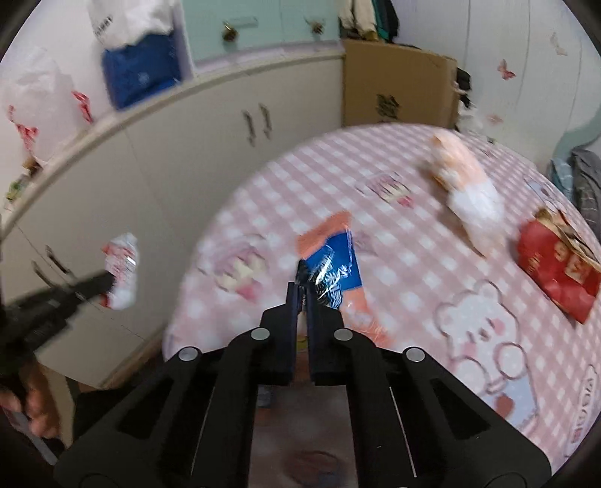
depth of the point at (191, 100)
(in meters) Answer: 0.487
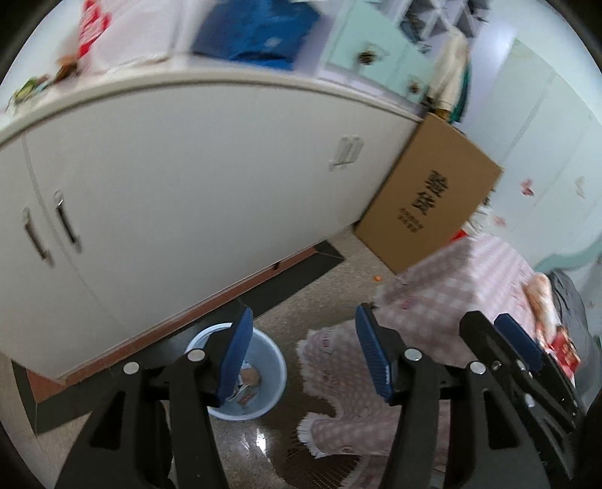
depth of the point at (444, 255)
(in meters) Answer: 0.351
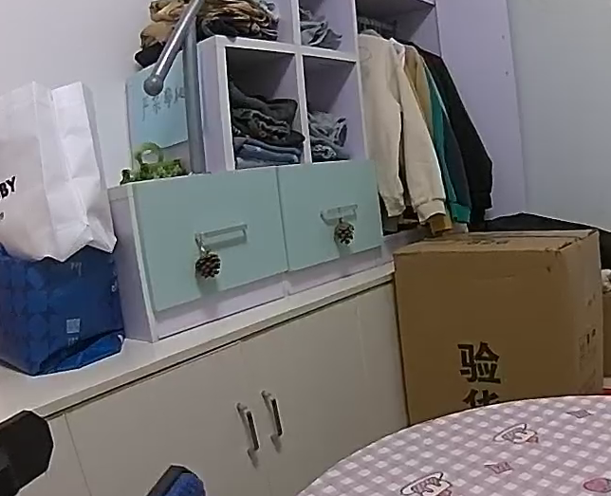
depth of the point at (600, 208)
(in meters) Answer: 1.746
